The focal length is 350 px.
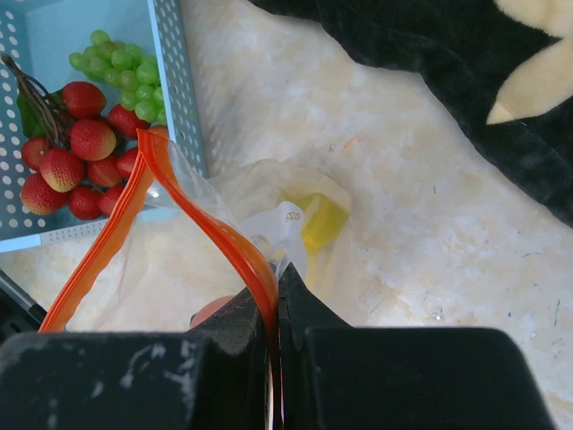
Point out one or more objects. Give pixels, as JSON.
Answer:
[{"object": "orange peach", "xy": [213, 310]}, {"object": "yellow fruit", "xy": [325, 220]}, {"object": "red-orange zipper", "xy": [192, 209]}]

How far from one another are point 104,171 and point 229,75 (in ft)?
0.528

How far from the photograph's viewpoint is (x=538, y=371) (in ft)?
1.025

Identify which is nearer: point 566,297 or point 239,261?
point 239,261

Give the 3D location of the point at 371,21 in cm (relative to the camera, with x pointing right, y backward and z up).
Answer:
(6.6, -27.1, 15.3)

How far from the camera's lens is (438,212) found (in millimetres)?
329

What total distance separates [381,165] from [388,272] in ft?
0.340

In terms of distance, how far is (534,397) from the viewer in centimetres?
3.1

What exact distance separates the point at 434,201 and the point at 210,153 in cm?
22.9

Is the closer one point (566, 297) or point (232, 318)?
point (232, 318)

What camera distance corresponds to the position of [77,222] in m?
0.392

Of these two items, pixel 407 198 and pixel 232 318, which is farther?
pixel 407 198

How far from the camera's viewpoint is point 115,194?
1.147 ft

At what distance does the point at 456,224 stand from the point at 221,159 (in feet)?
0.787

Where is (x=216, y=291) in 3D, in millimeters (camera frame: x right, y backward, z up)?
(-73, -367, -77)

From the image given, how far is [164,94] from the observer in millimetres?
289

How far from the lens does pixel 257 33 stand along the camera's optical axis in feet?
1.191

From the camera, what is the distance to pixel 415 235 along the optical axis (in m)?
0.333
